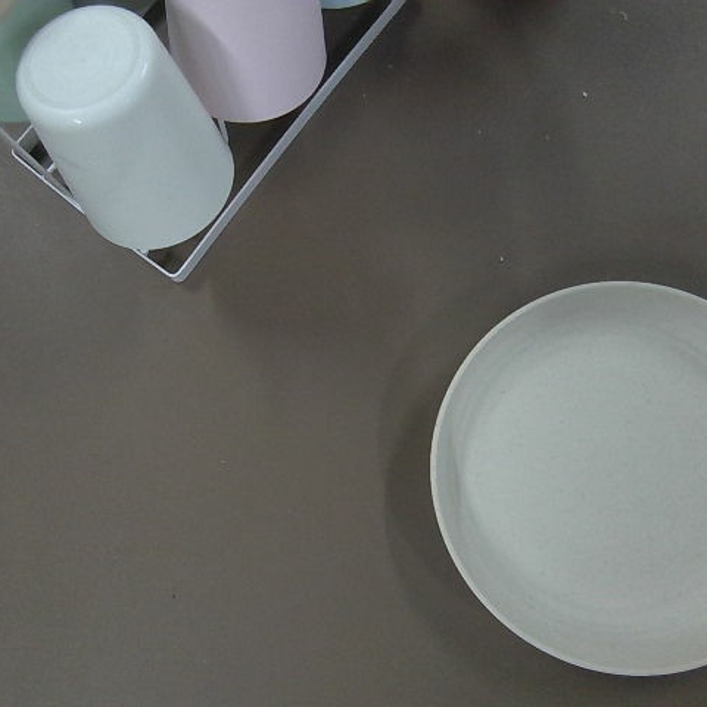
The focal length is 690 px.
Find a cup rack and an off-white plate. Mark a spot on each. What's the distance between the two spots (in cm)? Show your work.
Cup rack: at (257, 143), depth ~ 41.5 cm
Off-white plate: at (598, 435), depth ~ 37.7 cm
Gap across the image ~ 25.6 cm
Depth gap = 41.5 - 37.7 = 3.8 cm
Straight-line distance = sqrt(gap across the image**2 + depth gap**2) = sqrt(25.6**2 + 3.8**2) = 25.9 cm
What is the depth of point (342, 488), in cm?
38.8
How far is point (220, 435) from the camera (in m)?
0.40
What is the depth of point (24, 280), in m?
0.42
